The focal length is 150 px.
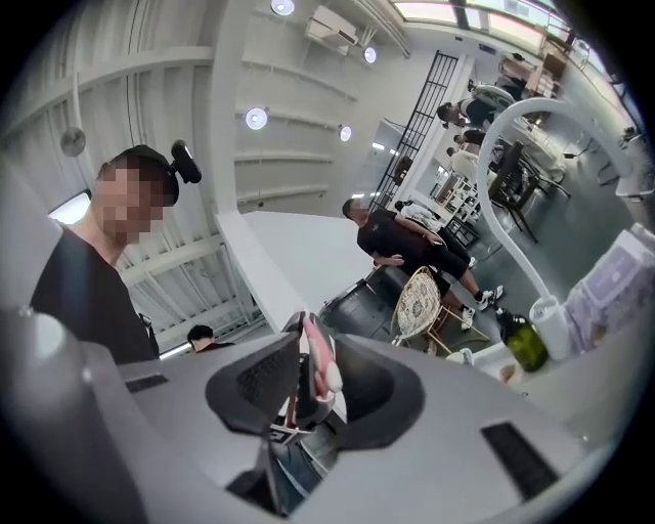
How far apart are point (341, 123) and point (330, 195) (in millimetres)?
3246

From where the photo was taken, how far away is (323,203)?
24.975ft

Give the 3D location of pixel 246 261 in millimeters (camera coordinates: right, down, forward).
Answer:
(-575, -5, 1130)

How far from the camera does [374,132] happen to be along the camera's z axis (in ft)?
15.607

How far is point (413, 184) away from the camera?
453.0 cm

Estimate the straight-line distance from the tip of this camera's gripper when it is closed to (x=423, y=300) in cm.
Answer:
93.7

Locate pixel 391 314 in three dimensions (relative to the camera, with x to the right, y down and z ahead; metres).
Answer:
(0.635, 0.473, 1.285)

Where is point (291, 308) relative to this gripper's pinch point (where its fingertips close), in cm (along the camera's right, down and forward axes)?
(-18.7, 25.2, 87.9)

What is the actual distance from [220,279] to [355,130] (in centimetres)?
686.9

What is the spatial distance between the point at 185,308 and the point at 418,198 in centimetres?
689.1

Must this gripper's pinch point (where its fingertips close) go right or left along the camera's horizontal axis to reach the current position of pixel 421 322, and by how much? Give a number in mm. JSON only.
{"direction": "right", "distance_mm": 597}

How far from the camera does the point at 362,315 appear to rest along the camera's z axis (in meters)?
1.256

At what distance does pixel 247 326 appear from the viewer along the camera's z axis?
388.9cm

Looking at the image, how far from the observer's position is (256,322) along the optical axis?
3.960m

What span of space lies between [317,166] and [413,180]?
13.084ft

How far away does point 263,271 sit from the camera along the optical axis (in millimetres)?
1113

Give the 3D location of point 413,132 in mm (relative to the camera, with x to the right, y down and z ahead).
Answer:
(3314, -4616, 4066)

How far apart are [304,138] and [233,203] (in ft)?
17.260

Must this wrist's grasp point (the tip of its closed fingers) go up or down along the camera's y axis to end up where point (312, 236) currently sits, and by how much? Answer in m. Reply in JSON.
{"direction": "up", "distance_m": 0.521}

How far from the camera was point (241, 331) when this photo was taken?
12.468ft

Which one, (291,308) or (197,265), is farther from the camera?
(197,265)

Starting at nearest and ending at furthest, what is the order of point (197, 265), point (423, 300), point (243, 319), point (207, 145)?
1. point (423, 300)
2. point (207, 145)
3. point (197, 265)
4. point (243, 319)

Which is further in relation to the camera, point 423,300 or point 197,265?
point 197,265

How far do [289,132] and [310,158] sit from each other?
55.40 inches

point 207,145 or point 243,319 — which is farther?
point 243,319

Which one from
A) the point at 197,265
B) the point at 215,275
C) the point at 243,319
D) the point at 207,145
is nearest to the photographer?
the point at 207,145

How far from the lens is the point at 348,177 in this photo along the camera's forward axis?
20.701 ft
